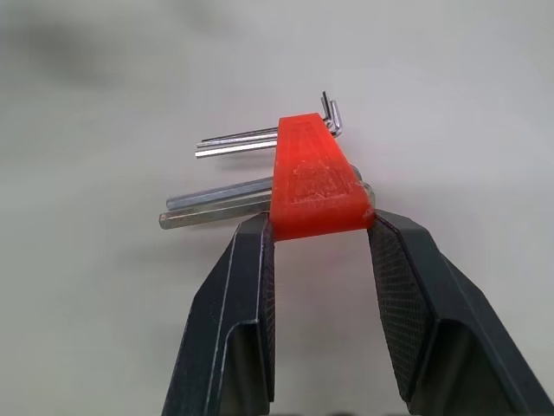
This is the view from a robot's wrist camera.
(1) Estimate the extra distance from the camera to the spot at (265, 133) compared with the hex key holder seen at (317, 177).
Solution: ~2.1 cm.
(2) Estimate the extra distance from the camera to the spot at (170, 218) compared with the spot at (262, 277).
Solution: ~3.2 cm.
(3) Find the real distance, not the image one, between the hex key holder seen at (317, 177) and the spot at (428, 295).
Solution: ~4.4 cm.
(4) distance from camera to the spot at (421, 234)?
Solution: ~7.2 cm.
(5) Tell me if the spot at (428, 295) is nearer to the camera than 3.3 cm. Return a boolean.
Solution: False
